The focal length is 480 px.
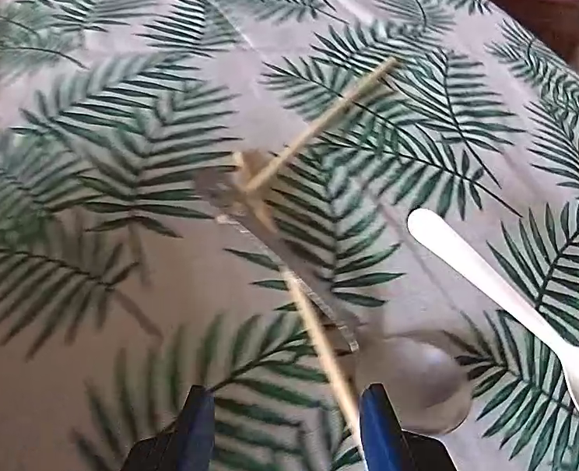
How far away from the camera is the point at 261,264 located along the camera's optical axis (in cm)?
21.8

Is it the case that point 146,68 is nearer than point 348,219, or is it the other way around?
point 348,219

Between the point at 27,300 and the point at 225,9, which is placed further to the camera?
the point at 225,9

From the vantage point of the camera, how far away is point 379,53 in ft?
1.11

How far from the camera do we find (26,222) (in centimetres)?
21.8

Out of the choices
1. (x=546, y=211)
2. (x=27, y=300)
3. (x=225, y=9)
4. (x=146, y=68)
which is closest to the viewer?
(x=27, y=300)

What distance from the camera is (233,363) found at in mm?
188

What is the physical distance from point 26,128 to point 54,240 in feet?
0.31

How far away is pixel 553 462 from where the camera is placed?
17.2cm

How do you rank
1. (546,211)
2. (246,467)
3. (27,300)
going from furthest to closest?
(546,211), (27,300), (246,467)

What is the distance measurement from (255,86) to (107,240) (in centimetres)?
14.2

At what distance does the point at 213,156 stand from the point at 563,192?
218 mm

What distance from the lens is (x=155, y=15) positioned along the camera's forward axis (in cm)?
34.8

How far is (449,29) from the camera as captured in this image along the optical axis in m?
0.38

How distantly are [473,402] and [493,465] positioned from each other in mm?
29

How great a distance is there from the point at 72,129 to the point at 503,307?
258mm

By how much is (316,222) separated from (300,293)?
4.3 cm

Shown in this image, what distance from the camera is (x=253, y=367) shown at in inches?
7.40

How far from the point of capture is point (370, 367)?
0.629 feet

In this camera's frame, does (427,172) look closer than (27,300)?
No

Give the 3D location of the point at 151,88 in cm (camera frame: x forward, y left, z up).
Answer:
(28.8, 8.8, 9.5)

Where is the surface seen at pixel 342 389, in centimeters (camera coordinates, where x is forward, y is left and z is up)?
(18.3, -2.1, -6.1)

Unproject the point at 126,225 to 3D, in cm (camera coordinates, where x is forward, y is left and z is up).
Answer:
(22.3, 7.9, 0.6)
